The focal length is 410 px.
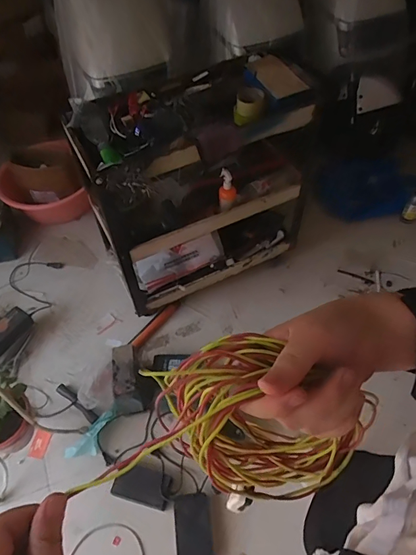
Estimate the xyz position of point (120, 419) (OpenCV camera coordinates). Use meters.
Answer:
(-0.276, 0.449, 1.310)

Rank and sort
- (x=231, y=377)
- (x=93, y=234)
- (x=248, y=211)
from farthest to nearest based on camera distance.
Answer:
(x=93, y=234) → (x=248, y=211) → (x=231, y=377)

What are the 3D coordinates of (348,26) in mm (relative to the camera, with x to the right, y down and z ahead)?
(490, -876, 1446)

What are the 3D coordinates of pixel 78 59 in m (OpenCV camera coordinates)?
(-0.415, -0.694, 1.322)

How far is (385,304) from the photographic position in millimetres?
314

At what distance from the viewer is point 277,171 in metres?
1.352

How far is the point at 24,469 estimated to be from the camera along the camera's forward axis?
1.247 meters

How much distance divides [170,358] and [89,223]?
75.5 cm

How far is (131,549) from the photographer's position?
113.0 cm

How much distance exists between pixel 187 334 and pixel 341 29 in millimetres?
1209

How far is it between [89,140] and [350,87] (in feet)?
3.564

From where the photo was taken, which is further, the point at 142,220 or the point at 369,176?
the point at 369,176

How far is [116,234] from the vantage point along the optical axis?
1.207 m

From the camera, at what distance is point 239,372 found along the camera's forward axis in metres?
0.272

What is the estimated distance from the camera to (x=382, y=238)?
1648 mm

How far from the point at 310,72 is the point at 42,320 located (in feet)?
4.011

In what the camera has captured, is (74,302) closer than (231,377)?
No

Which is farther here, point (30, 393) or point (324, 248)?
point (324, 248)

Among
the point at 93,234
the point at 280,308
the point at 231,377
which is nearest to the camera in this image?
the point at 231,377

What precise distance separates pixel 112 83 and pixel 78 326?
33.12 inches

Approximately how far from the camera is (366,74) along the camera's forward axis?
5.400 ft

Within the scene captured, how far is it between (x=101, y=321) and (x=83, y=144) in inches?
27.29

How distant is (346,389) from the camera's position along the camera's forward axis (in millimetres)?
258
